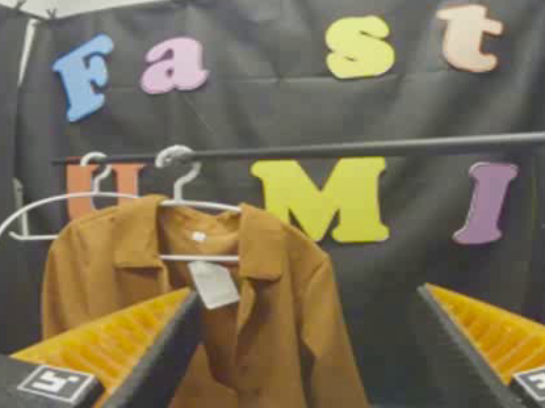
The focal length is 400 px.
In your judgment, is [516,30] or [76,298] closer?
[76,298]

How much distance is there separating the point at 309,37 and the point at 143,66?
501 millimetres

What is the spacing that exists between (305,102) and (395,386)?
0.962 metres

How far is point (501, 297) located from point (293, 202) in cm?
62.7

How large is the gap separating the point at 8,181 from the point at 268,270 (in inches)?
38.85

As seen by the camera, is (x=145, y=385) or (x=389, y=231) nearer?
(x=145, y=385)

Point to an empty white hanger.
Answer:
(50, 211)

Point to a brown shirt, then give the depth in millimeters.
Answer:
(261,336), 544 millimeters

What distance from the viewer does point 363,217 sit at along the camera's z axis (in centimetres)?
99.9

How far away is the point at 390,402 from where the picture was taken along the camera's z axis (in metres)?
1.034

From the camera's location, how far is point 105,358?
9.7 centimetres

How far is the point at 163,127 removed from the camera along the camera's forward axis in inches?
43.62

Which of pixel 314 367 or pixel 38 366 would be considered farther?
pixel 314 367

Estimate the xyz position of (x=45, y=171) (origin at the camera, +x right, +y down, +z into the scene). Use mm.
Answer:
(-745, -106, 1131)

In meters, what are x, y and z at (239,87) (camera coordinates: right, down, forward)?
(-0.092, -0.356, 1.037)

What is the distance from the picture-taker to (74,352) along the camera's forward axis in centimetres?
9.8

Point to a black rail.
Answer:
(380,146)

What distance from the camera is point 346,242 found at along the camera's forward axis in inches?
40.21

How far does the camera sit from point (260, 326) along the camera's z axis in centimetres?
54.1

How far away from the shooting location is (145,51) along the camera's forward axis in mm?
1078
